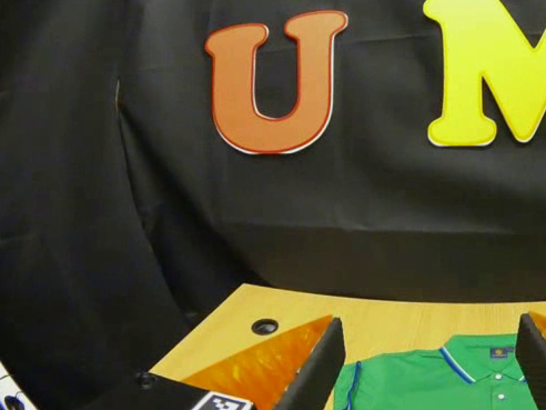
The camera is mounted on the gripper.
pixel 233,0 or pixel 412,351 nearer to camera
pixel 412,351
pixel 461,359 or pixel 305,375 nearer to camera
pixel 305,375
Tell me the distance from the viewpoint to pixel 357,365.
48.7 centimetres
